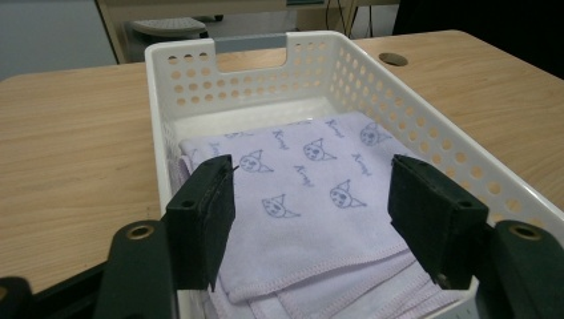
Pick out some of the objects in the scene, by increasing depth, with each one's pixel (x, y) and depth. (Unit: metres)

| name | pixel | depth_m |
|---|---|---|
| light purple towel | [311, 194] | 0.226 |
| white plastic basket | [322, 73] | 0.354 |

